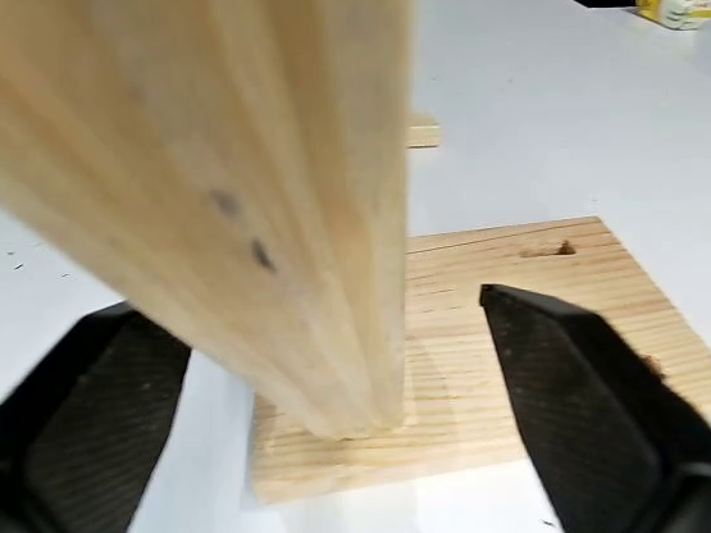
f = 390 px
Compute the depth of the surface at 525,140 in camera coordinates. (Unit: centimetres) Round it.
37
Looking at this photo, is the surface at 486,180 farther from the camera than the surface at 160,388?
Yes
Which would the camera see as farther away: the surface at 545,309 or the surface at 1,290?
surface at 1,290
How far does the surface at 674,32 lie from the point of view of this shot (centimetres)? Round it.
56
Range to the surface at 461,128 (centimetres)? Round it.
39
